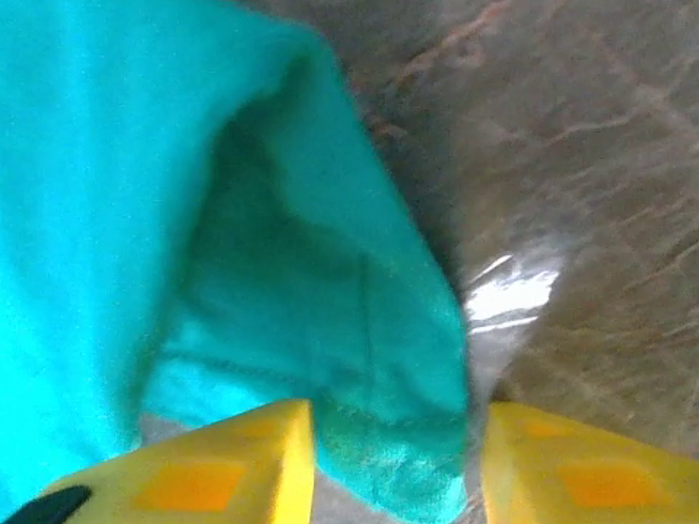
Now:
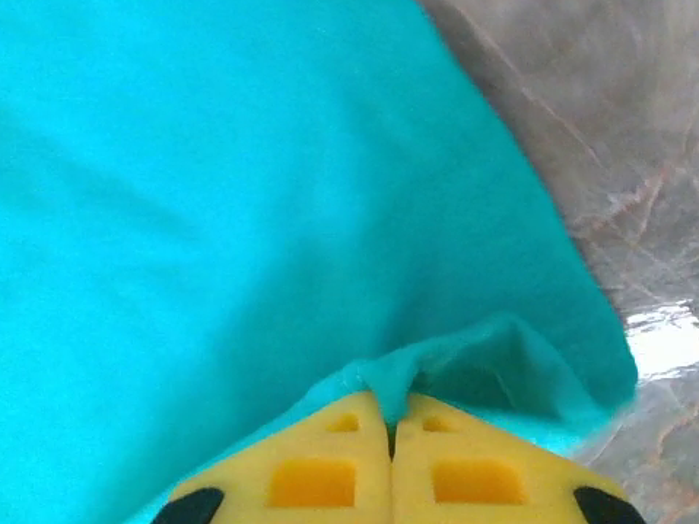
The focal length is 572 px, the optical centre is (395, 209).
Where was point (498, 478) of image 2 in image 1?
on the gripper
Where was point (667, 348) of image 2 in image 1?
out of view
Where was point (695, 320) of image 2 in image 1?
out of view
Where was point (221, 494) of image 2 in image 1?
on the gripper
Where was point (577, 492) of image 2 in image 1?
on the gripper
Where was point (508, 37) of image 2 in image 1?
out of view
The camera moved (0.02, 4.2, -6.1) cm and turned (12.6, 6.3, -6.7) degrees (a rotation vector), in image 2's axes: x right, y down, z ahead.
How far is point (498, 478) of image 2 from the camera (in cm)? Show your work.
Same point in image 1: it moves with the camera, so can't triangulate
Depth ≈ 7.1 cm
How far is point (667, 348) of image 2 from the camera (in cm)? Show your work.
Same point in image 1: out of view, so can't triangulate
Depth ≈ 13.0 cm
